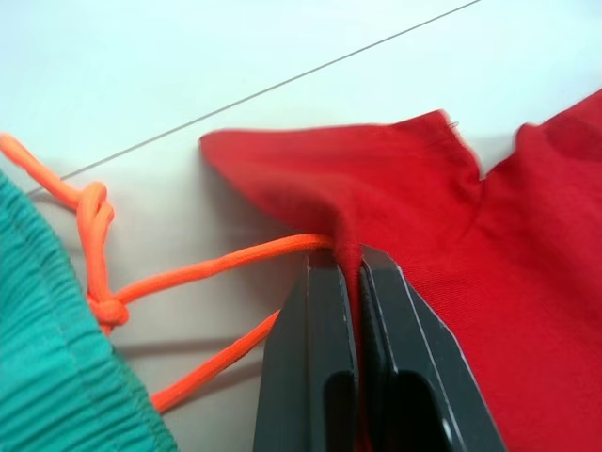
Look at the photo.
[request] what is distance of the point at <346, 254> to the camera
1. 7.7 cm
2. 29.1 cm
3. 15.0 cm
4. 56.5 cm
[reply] 1. 7.7 cm
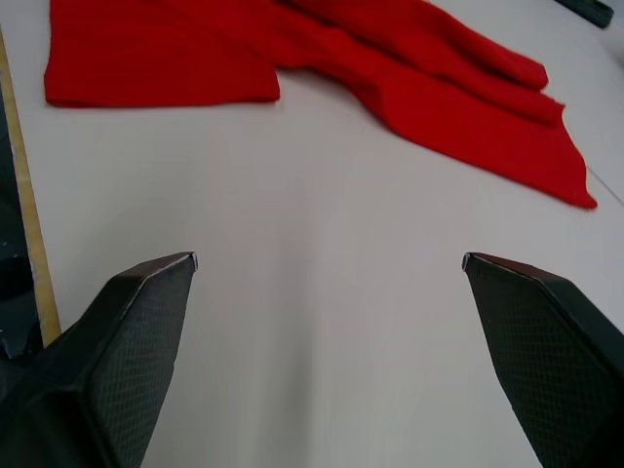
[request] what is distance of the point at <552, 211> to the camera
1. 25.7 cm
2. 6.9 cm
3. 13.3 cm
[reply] 1. 25.7 cm
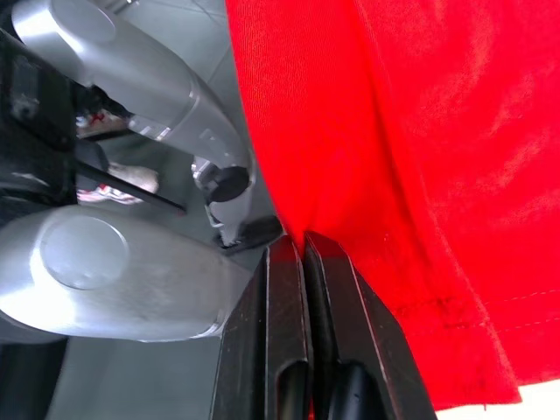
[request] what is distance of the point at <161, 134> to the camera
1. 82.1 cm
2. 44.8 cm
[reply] 2. 44.8 cm
